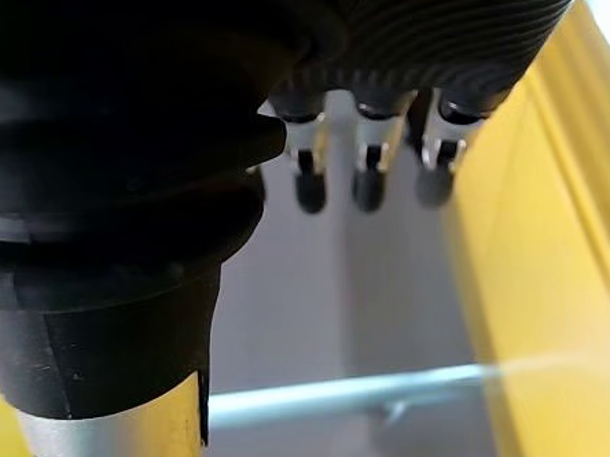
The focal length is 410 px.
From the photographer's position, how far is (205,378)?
77 millimetres

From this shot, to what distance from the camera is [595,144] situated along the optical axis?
0.705 ft

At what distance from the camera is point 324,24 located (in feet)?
0.208

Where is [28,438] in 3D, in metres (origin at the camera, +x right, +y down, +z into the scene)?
(-0.045, 0.034, 0.066)

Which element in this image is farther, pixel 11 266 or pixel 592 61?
pixel 592 61

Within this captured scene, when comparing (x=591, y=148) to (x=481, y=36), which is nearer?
(x=481, y=36)

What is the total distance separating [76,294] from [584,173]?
0.774 feet

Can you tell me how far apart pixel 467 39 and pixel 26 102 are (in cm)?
7.9

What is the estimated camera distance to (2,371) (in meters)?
0.060

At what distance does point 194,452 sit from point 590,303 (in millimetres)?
228

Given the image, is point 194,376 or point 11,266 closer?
point 11,266

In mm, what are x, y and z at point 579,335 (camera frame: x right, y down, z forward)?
(165, 65, 244)

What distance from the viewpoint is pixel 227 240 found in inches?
2.46

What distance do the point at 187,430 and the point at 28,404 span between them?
2.5 centimetres

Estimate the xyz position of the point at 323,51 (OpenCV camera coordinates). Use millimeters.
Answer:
(3, -29, 71)

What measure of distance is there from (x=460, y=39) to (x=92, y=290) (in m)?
0.082

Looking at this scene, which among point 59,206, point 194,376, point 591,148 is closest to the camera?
point 59,206

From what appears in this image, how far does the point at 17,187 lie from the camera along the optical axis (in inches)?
1.84

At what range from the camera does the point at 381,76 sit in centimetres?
10.0

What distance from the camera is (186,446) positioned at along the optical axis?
0.074 metres

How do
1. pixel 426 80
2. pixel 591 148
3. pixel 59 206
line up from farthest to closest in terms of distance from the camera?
1. pixel 591 148
2. pixel 426 80
3. pixel 59 206

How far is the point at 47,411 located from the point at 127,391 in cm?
1.2

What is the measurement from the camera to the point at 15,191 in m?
0.047
